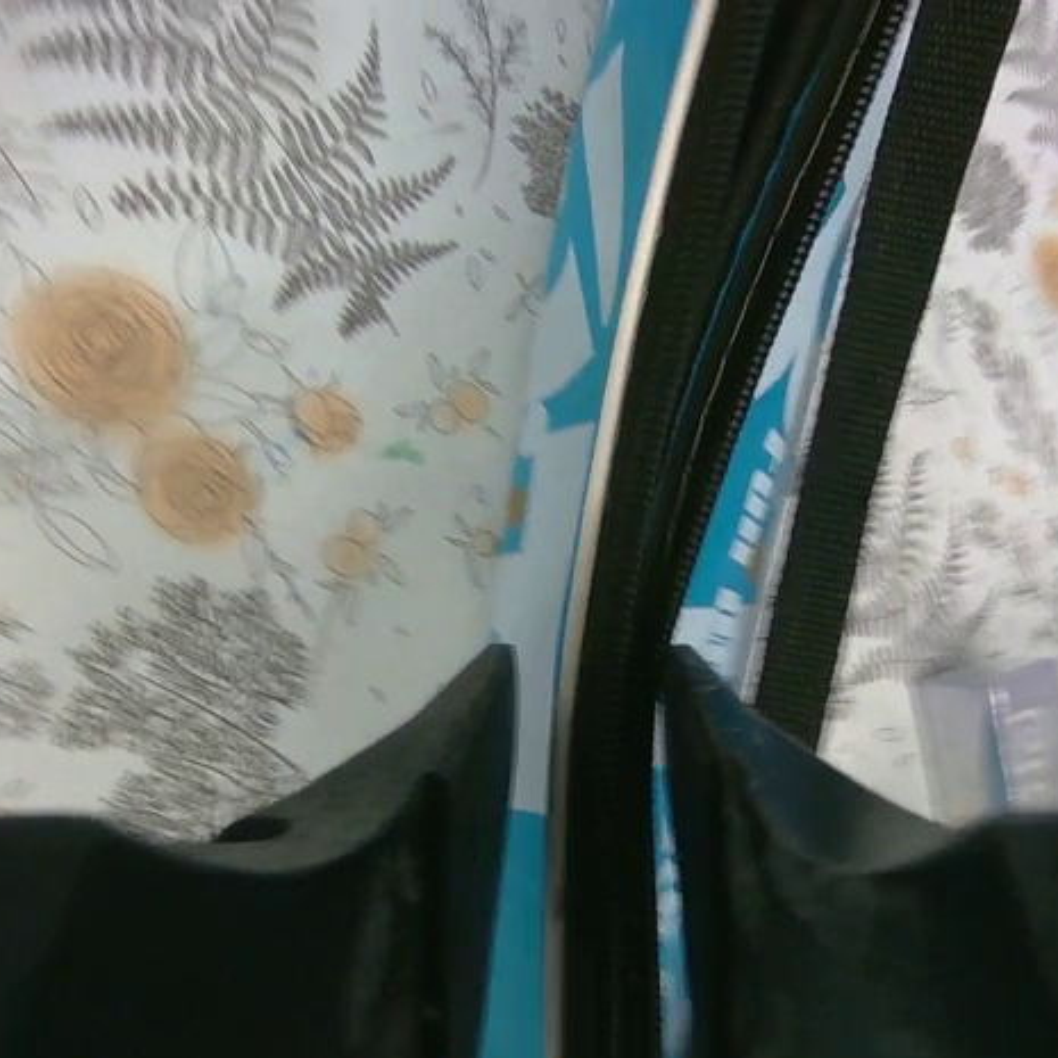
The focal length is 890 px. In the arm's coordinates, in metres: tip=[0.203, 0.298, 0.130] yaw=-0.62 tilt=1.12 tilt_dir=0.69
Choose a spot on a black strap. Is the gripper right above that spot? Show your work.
Black strap: at (959, 39)
Spot straight below the gripper: (580, 671)
Gap right in the picture: about 0.053 m
Gap up in the picture: about 0.109 m
Picture right, in the arm's axes = (cos(yaw), sin(yaw)) = (cos(-0.62), sin(-0.62)) = (0.814, -0.581)
Picture up, in the arm's axes = (-sin(yaw), cos(yaw)) = (0.581, 0.814)
Move = gap right * picture right + gap up * picture up = 0.053 * (0.814, -0.581) + 0.109 * (0.581, 0.814) = (0.106, 0.058) m
Target = tip + move = (0.203, 0.298) + (0.106, 0.058) = (0.309, 0.356) m
Distance to move = sqrt(0.106^2 + 0.058^2) = 0.121 m
Lined up (within 0.02 m)? 0.121 >= 0.02, so no
